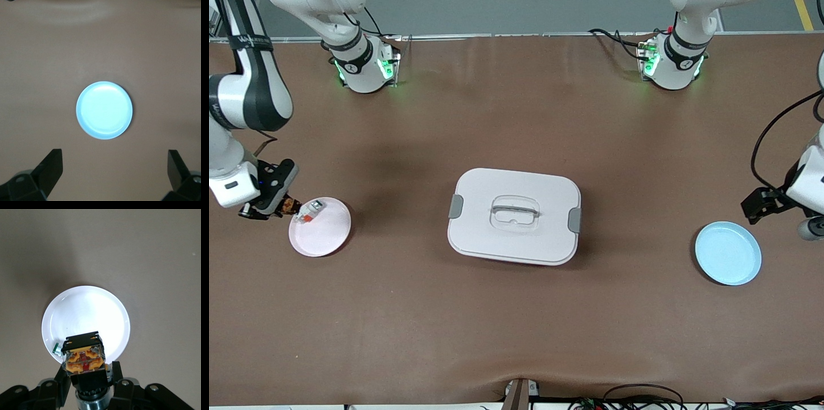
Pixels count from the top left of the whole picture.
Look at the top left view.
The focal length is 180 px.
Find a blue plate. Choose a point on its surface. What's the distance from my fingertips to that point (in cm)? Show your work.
Where the fingertips would meet: pixel (115, 159), depth ≈ 16.4 cm
Blue plate: pixel (105, 110), depth ≈ 58.2 cm
Ahead = object depth − fingertip depth = 58.2 − 16.4 = 41.8 cm
Right of the fingertips ≈ -5.8 cm
Down from the fingertips ≈ -0.4 cm
Total distance = √(ahead² + right² + down²) = √(41.8² + (-5.8)² + (-0.4)²) = 42.2 cm
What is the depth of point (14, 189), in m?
0.096
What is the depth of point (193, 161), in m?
0.547
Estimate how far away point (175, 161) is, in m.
0.128
